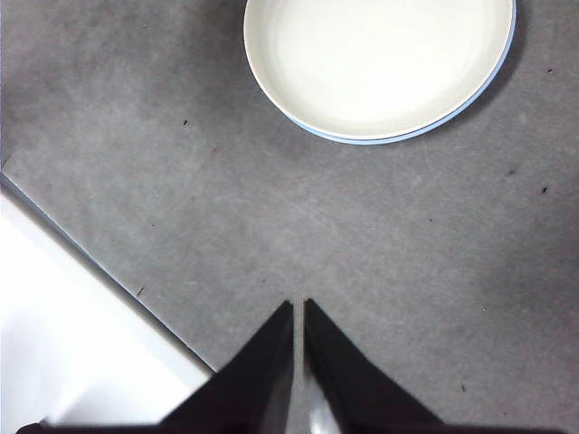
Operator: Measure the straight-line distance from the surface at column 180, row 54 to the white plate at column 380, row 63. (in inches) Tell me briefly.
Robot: About 7.6 inches, straight-line.
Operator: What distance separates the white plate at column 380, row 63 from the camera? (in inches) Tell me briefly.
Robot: Approximately 13.1 inches.
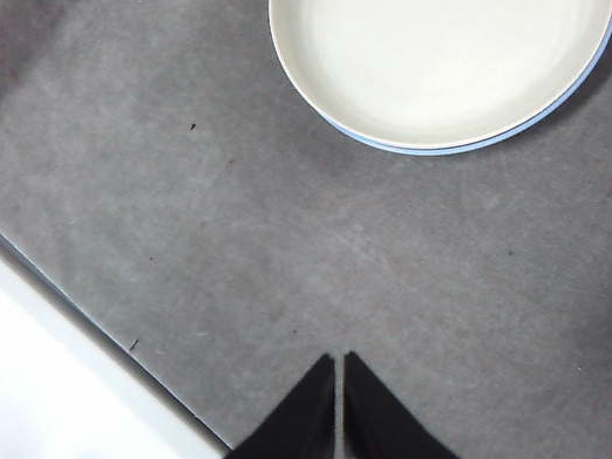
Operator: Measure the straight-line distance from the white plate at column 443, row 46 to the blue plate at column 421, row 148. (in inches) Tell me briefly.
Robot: About 3.1 inches, straight-line.
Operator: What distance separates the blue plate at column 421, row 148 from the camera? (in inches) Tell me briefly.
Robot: Approximately 12.0 inches.
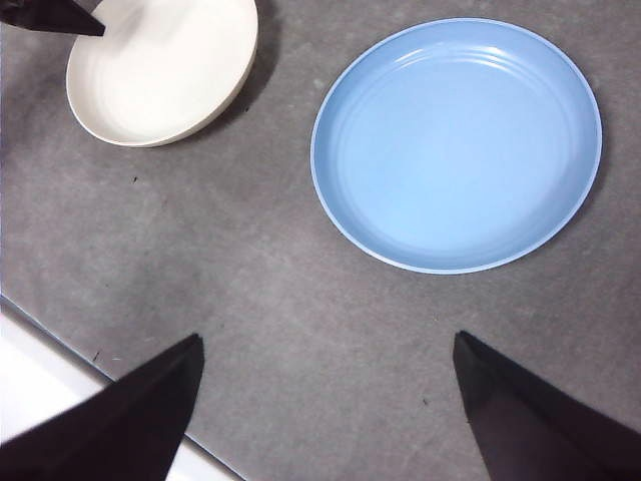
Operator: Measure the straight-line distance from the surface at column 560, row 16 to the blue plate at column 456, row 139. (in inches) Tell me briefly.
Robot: About 5.2 inches, straight-line.
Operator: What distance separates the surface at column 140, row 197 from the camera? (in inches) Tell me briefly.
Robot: Approximately 16.1 inches.
